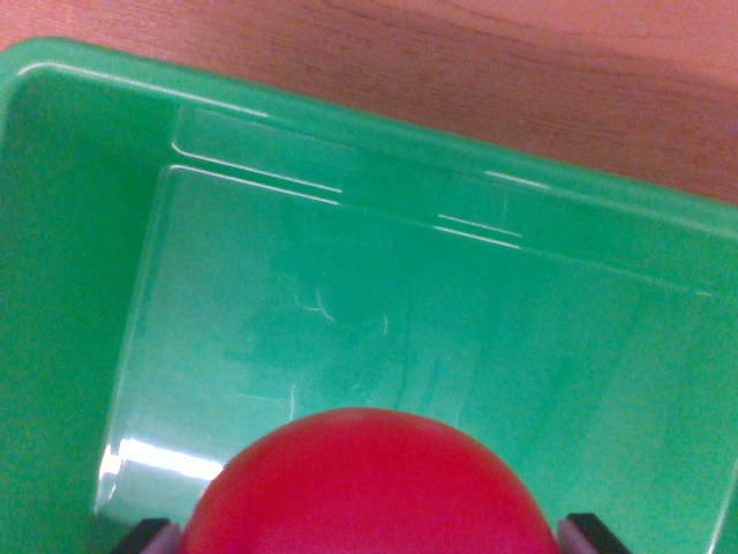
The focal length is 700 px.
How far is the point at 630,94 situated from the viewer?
369mm

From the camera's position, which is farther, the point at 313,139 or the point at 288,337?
the point at 288,337

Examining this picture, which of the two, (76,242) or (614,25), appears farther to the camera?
(614,25)

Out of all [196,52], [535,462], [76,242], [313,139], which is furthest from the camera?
[535,462]

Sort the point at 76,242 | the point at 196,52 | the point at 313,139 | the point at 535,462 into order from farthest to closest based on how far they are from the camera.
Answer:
1. the point at 535,462
2. the point at 196,52
3. the point at 76,242
4. the point at 313,139

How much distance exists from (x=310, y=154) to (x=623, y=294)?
0.196 meters

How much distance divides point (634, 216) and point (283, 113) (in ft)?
0.423

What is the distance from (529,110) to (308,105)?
0.555ft

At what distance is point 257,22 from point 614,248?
0.210 m

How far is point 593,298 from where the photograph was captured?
0.382m

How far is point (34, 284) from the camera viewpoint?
28.2 cm

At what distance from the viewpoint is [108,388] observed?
37.4 centimetres

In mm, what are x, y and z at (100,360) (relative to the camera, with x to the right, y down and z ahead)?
(-137, 38, 357)

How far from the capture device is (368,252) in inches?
14.74

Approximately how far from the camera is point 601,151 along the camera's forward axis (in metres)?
0.372

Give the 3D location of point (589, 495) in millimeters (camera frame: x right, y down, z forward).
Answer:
(121, 118, 397)

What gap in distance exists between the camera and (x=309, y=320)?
1.241 ft

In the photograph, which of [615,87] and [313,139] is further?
[615,87]

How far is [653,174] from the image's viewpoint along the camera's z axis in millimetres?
375

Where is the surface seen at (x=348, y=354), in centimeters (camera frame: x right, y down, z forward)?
(-1.4, 3.8, 38.2)

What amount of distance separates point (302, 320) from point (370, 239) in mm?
57

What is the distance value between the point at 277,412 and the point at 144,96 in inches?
7.82

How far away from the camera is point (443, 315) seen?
0.380m
